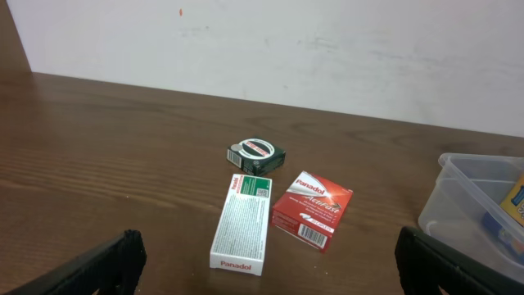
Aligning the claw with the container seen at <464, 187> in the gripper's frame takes 193 mm right and 73 mm down.
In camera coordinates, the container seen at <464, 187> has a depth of 253 mm.
